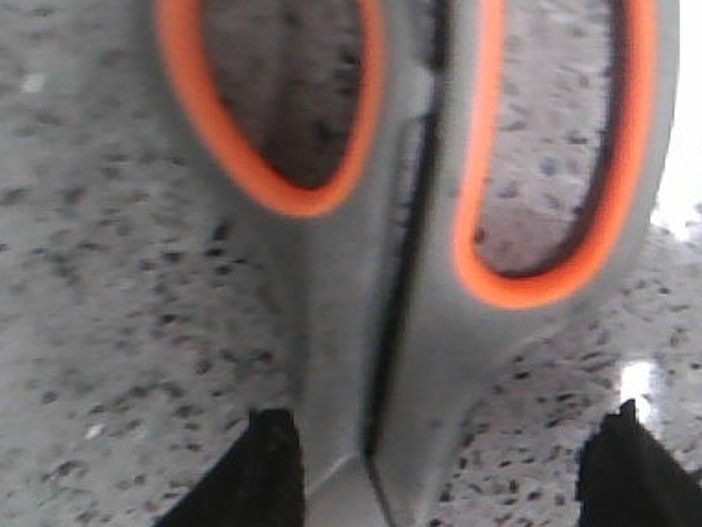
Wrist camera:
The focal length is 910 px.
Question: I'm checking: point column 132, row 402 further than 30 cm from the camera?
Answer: no

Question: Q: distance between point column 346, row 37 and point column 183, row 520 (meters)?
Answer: 0.08

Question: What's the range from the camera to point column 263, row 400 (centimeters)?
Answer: 15

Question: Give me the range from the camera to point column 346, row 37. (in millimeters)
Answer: 137

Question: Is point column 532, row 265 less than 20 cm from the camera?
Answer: yes

